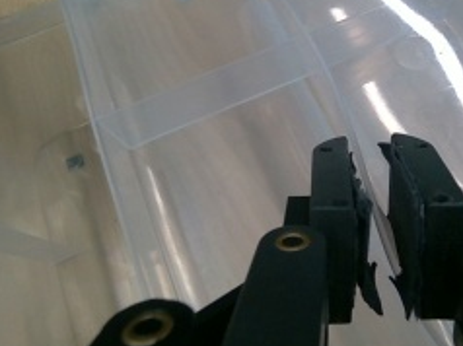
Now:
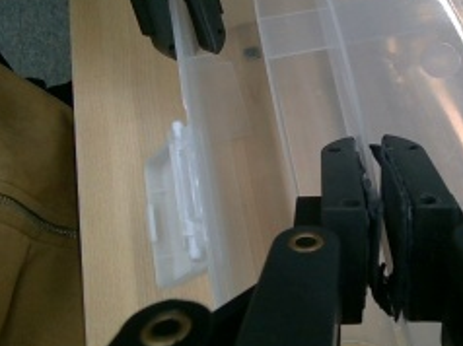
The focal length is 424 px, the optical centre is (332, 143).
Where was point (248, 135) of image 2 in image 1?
[75, 254]
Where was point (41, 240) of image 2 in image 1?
out of view
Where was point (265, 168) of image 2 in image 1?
[96, 286]
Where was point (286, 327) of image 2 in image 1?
on the gripper
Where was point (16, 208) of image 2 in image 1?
out of view
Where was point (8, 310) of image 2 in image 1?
out of view
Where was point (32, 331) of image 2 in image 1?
out of view
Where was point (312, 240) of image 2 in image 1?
on the gripper
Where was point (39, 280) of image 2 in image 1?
out of view
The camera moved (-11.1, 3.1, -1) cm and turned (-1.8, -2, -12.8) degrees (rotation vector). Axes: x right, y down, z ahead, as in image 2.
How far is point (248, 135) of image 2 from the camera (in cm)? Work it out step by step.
Same point in image 1: (75, 254)
Lens distortion: small
With the camera's turn undone = (75, 254) rotated by (1.8, 2, 12.8) degrees = (80, 182)
Disparity in x = 80 - 248 = -168 px
Pixels from centre = 80 - 332 = -252 px
Depth = (focal length * move right - pixels from centre * move ahead) / disparity = (424 * (-11.1) - (-252) * (-1)) / (-168) = (-4706.4 - 252) / (-168) = -4958.4 / (-168) = 29.5 cm
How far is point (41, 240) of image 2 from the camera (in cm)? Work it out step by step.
Same point in image 1: out of view, so can't triangulate
Depth by eye ~ 26.5 cm
